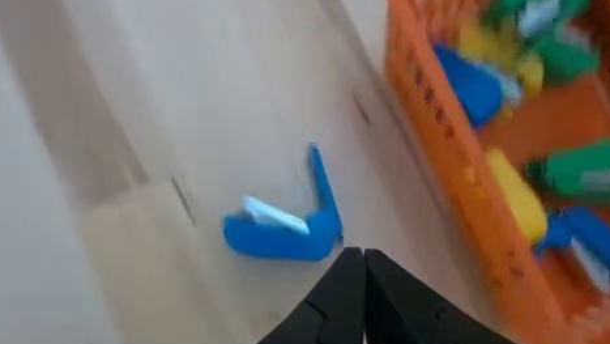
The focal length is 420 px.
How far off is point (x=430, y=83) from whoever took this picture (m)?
0.121 metres.

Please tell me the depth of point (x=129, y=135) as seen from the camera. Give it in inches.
6.6 inches.

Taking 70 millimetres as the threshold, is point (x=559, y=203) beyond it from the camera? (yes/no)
Yes.

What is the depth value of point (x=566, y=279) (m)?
0.164 metres.

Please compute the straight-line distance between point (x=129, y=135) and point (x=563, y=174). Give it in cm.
16.8 centimetres.

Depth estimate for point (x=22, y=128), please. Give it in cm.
16.6 centimetres.

